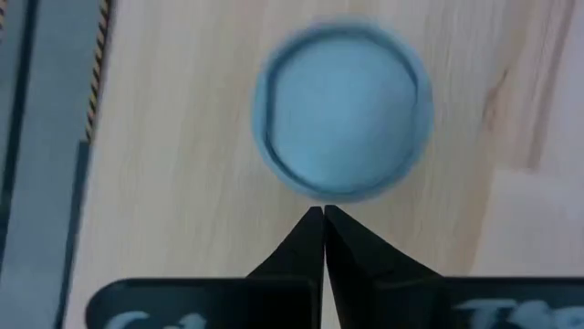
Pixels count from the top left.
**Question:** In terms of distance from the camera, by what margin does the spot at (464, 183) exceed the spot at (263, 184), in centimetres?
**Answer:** 2.2 cm.

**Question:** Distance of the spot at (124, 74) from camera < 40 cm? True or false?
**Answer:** True.

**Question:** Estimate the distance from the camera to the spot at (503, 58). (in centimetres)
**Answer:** 16.0 cm.

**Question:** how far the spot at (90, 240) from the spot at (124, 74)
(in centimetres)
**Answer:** 9.6 cm.

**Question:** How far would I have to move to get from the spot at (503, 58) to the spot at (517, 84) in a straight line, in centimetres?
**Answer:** 1.6 cm.

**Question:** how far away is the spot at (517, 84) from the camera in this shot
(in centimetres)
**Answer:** 15.9 cm.

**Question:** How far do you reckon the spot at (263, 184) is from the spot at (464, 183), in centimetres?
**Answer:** 11.3 cm.

